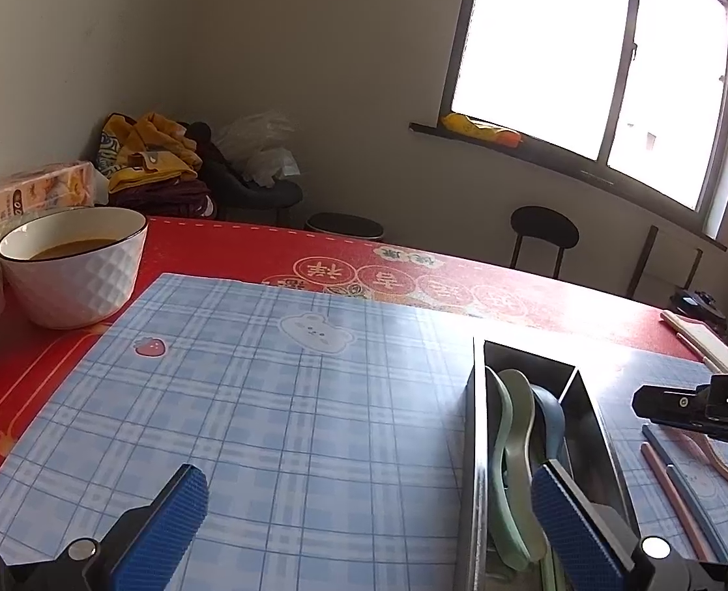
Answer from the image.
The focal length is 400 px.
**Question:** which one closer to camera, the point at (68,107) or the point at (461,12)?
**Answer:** Closer: the point at (68,107)

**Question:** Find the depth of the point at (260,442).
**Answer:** Approximately 21.4 centimeters.

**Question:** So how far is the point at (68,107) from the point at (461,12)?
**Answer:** It comes to 115.5 centimeters.

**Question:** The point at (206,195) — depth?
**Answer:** 79.0 centimeters from the camera.

